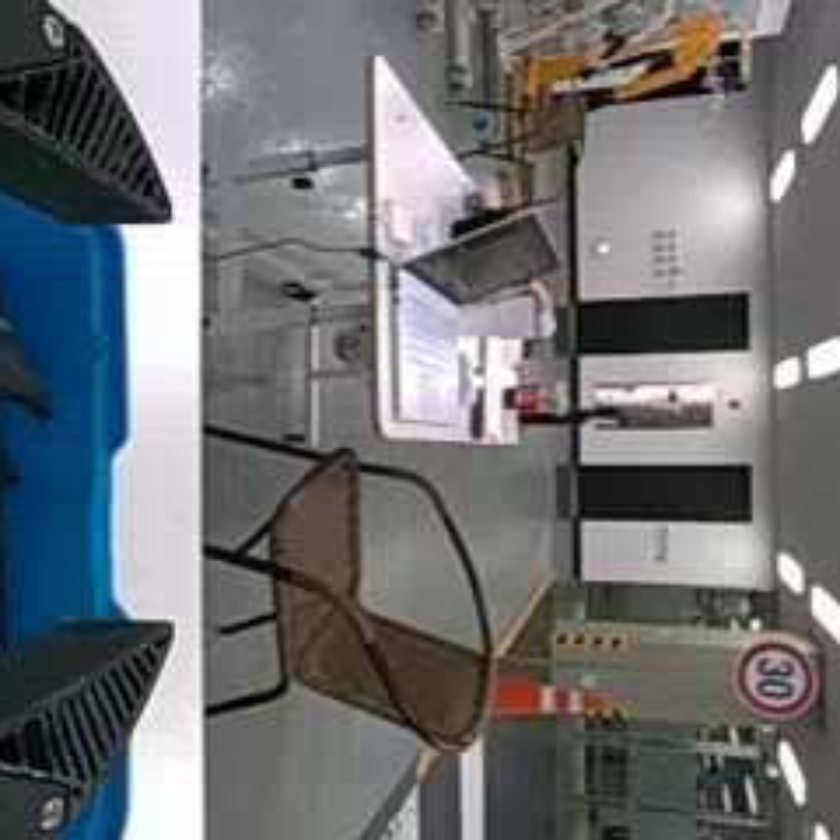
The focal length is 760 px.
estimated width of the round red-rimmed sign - 0.47m
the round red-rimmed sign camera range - 4.52m
